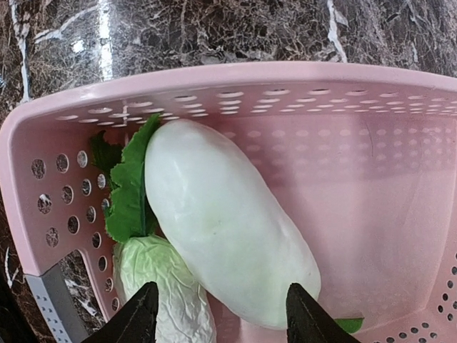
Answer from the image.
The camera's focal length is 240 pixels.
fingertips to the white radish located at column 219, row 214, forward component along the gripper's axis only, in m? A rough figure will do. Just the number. 0.02
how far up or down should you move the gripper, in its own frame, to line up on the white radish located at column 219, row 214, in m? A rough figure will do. 0.03 up
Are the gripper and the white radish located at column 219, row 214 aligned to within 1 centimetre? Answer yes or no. No
